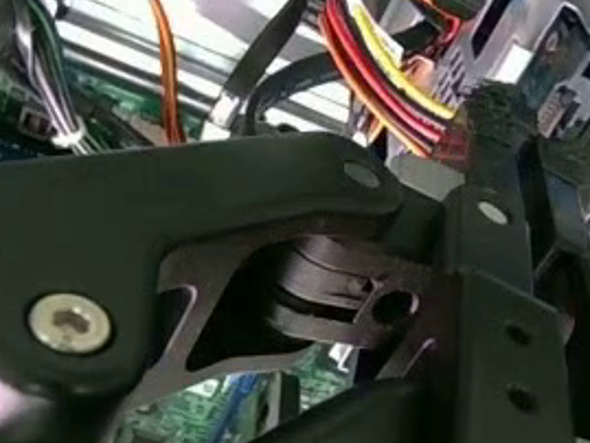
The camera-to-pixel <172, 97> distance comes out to 30.2 cm.
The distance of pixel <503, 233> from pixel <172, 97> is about 20.2 cm.
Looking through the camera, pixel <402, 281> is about 11.5 cm away.
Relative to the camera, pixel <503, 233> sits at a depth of 11.7 cm.
